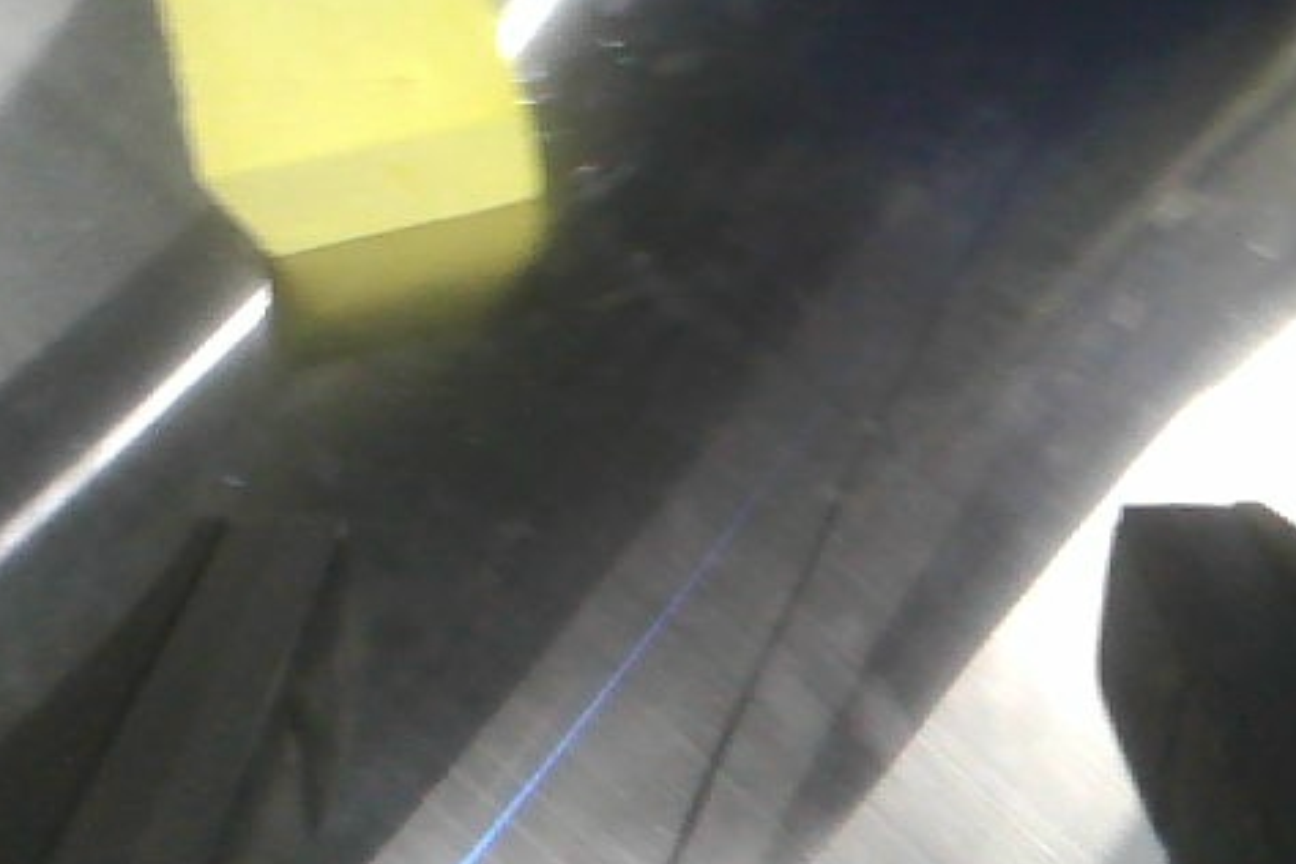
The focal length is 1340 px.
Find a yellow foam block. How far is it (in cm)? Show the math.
Position in the image: (354, 110)
Opposite edges: (178, 86), (493, 16)
Size in the image = √((493 - 178)² + (86 - 16)²) = 323 px
Physical size ≈ 6.1 cm
Distance from the camera = focal length × physical size / size in the image = 1340 × 6.1 / 323 = 25.3 cm
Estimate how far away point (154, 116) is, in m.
0.310
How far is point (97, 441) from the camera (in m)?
0.288
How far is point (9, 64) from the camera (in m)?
0.309
